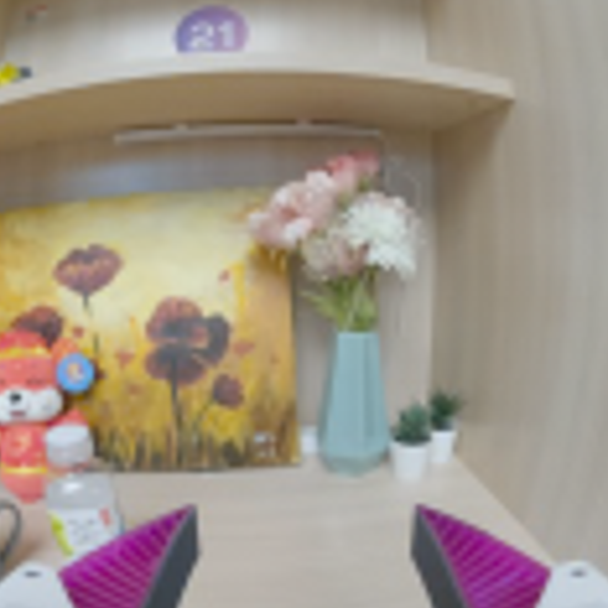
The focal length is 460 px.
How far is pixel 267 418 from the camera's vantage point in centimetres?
62.8

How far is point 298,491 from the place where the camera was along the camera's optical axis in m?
0.567

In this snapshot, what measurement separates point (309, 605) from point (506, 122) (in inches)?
22.34

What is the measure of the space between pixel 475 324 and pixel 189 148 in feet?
1.622

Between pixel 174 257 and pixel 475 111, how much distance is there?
1.503 ft

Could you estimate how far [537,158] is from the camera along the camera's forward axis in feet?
1.402

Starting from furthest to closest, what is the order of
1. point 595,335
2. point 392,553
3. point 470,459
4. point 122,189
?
1. point 122,189
2. point 470,459
3. point 392,553
4. point 595,335

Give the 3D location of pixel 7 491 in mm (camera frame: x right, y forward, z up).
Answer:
(-430, 512, -263)

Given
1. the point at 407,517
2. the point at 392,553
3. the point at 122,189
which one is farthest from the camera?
the point at 122,189

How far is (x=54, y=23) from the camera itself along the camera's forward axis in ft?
1.923

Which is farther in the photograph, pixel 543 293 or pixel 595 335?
pixel 543 293

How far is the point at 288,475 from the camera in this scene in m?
0.611

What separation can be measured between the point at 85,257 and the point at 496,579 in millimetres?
645

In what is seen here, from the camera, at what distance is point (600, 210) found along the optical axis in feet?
1.116

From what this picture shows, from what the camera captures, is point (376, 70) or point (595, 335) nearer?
point (595, 335)

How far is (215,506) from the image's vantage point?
52.8cm

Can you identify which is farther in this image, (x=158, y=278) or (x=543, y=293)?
(x=158, y=278)

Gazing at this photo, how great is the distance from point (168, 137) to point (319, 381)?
451mm

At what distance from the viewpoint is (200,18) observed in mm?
612

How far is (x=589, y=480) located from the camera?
13.63 inches

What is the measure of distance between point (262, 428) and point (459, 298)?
34.4cm

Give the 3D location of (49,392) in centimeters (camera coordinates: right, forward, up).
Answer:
(-32.8, 51.2, -10.9)

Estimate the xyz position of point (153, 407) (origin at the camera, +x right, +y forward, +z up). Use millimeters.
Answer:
(-212, 602, -143)
